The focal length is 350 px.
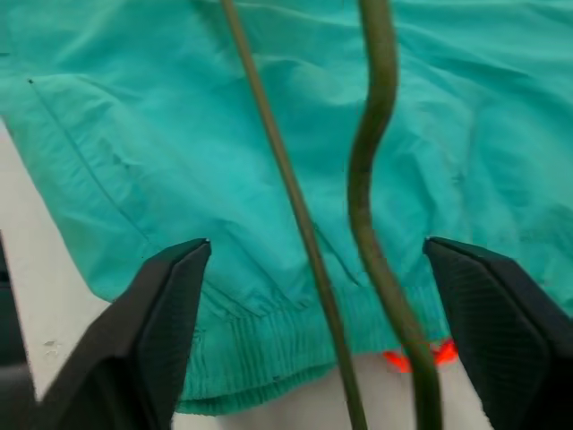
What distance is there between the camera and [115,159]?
0.145 meters

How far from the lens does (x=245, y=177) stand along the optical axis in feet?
0.504

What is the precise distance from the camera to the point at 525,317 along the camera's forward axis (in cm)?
6.3

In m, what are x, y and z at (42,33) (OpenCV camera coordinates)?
(-0.127, -0.097, 0.184)

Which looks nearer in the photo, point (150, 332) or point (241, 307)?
point (150, 332)

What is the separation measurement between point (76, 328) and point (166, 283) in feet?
0.371

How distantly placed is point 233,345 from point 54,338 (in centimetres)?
8.7

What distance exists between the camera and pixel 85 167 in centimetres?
14.6

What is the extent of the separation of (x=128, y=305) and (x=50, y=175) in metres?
0.110

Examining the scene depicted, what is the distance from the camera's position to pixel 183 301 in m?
0.080

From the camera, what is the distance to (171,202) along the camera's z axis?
0.135m

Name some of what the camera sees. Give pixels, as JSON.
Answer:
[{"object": "small orange tag", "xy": [445, 352]}]

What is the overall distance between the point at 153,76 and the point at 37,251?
0.339ft

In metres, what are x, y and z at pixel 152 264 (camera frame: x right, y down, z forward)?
(-0.029, 0.011, 0.079)

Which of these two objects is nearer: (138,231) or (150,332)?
(150,332)

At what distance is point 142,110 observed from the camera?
0.542 feet

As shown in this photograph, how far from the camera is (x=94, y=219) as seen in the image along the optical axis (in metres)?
0.139

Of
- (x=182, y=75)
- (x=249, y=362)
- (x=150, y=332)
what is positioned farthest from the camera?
(x=182, y=75)
